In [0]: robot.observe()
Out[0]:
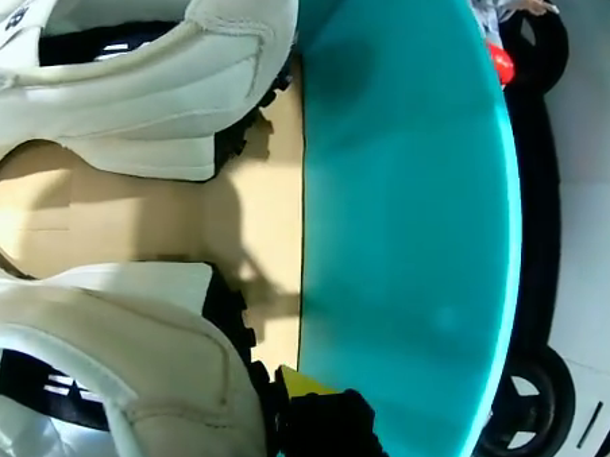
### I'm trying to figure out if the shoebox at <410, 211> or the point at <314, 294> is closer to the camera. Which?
shoebox at <410, 211>

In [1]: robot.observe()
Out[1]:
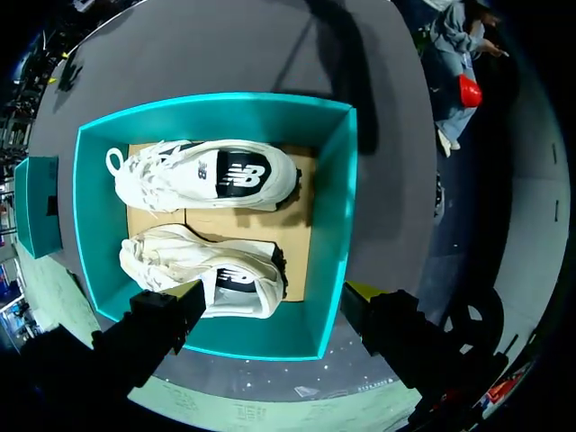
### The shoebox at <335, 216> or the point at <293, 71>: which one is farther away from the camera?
point at <293, 71>

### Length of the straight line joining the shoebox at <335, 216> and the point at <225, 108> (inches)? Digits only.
6.4

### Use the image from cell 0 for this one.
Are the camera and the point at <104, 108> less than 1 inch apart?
nope

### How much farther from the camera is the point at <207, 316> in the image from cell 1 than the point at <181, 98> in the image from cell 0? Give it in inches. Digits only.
5.3

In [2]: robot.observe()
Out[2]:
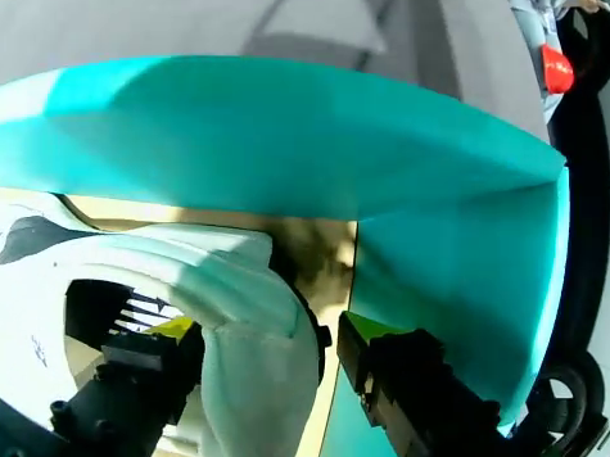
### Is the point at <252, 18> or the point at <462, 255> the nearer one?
point at <462, 255>

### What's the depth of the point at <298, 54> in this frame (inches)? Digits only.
6.5

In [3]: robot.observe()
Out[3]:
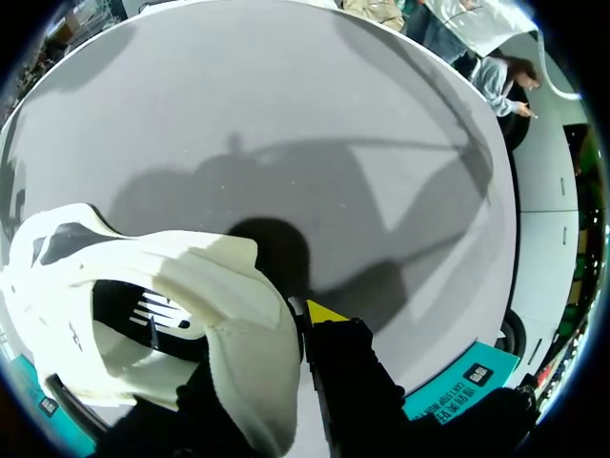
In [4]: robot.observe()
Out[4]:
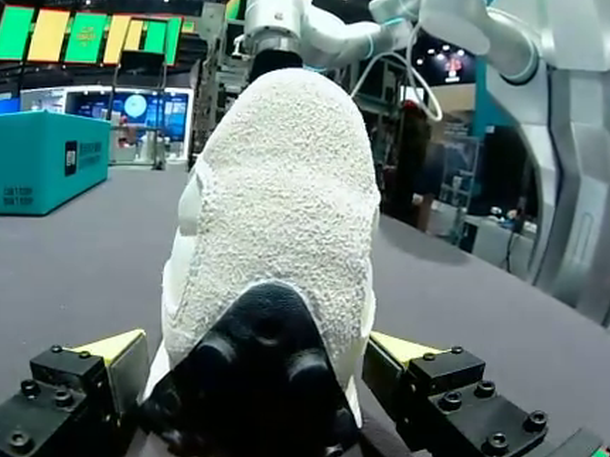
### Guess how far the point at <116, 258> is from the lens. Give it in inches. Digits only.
8.8

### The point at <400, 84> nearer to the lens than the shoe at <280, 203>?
nope

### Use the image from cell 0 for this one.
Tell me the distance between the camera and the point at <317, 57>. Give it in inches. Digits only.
6.5

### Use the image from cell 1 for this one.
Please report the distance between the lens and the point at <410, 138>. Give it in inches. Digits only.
11.6

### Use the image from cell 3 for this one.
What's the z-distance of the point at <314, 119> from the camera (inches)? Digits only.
6.2

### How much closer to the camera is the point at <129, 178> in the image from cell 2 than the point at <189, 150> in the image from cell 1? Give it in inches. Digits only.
4.2

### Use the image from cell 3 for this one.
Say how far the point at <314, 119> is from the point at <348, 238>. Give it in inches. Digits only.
4.2

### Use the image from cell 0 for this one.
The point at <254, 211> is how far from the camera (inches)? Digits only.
6.6

